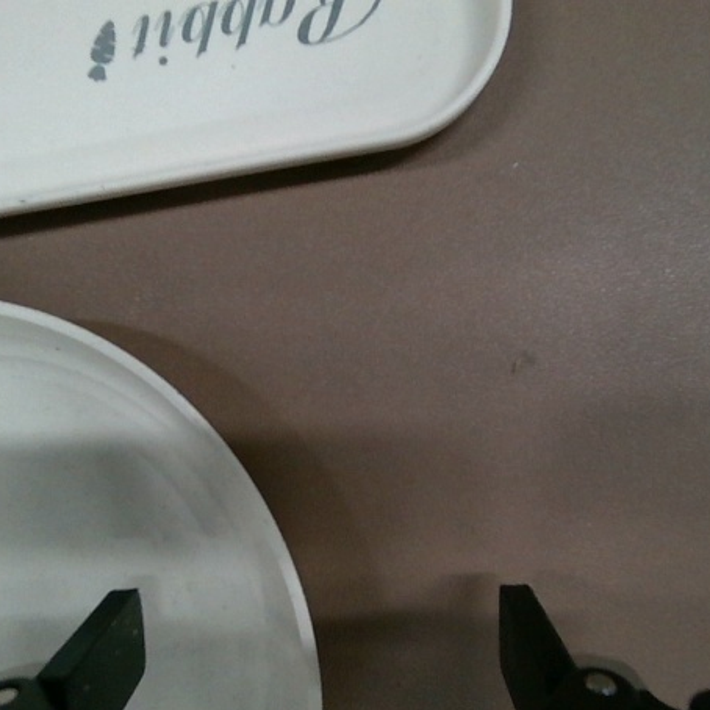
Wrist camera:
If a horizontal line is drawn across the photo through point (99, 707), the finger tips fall above it.
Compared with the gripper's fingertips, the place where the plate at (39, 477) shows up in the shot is higher.
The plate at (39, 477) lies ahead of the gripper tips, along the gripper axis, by 0.4 in.
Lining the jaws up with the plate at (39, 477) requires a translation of 3.2 in to the left and 1.2 in up.
